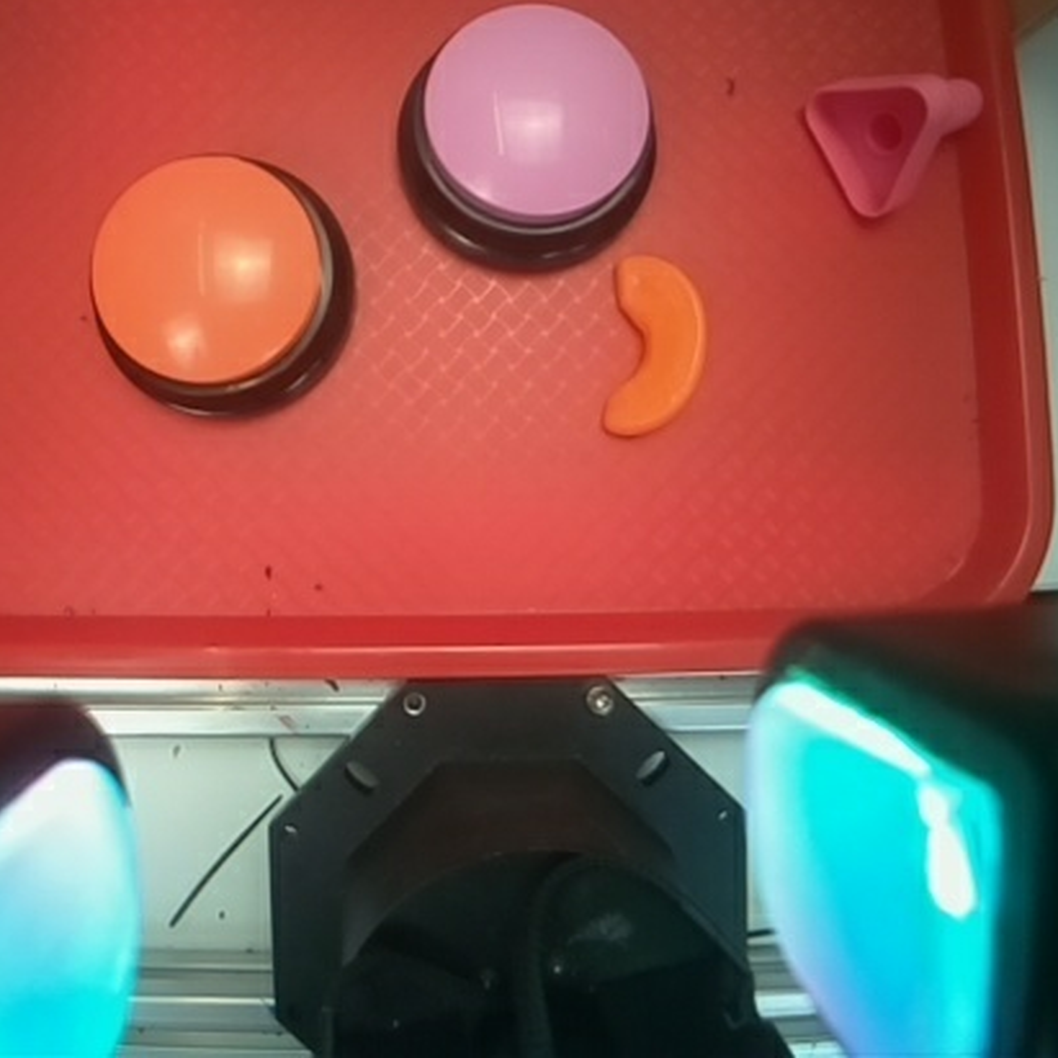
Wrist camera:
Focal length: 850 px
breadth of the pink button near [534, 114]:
0.073 metres
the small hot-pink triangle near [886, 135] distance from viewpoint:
0.286 metres
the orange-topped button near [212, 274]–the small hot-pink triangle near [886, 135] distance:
0.232 metres
